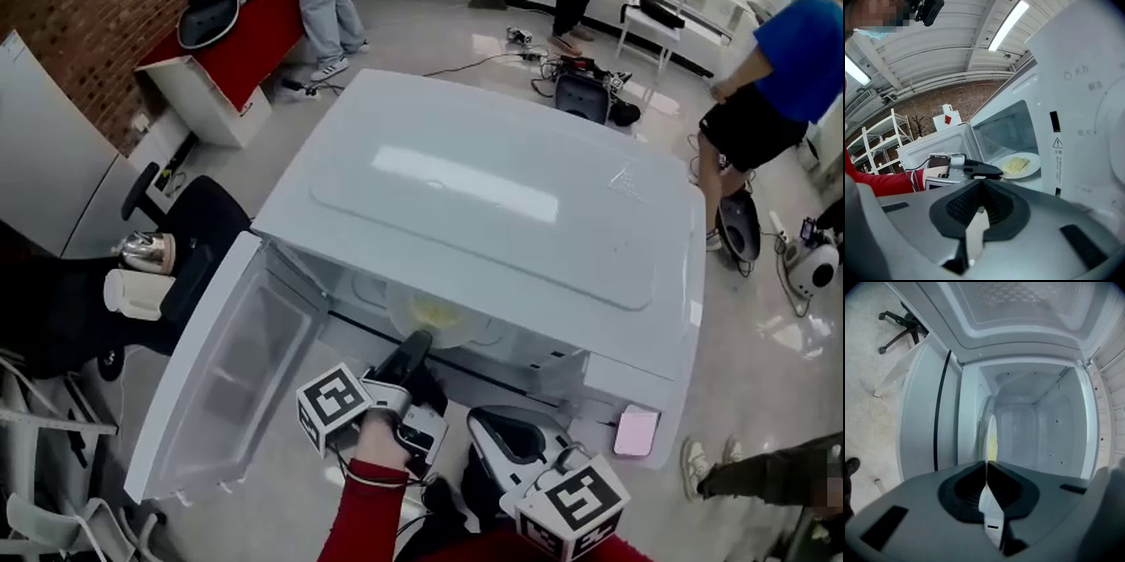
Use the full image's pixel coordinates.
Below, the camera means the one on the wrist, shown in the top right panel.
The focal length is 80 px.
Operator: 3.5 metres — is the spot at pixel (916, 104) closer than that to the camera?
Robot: yep
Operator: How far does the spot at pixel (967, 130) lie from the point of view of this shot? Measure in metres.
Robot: 0.33 metres
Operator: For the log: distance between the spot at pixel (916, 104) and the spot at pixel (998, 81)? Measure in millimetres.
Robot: 2584 millimetres
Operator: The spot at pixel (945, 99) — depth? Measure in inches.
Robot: 72 inches
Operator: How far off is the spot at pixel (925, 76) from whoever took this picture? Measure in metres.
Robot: 1.38 metres
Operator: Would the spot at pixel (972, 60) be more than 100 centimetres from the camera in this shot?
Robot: yep
